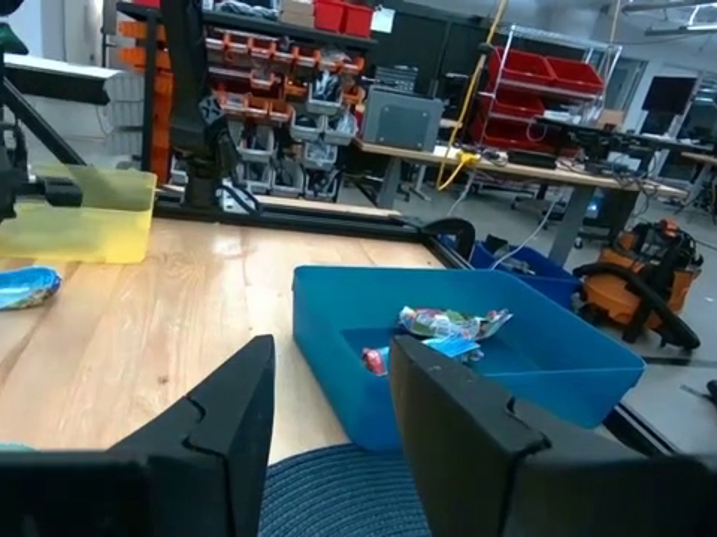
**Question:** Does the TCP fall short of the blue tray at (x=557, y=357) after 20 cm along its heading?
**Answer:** yep

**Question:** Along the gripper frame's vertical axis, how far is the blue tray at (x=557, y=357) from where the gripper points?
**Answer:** Move the gripper 18.4 cm down.

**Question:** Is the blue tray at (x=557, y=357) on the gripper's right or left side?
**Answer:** Right, as far as I can tell.

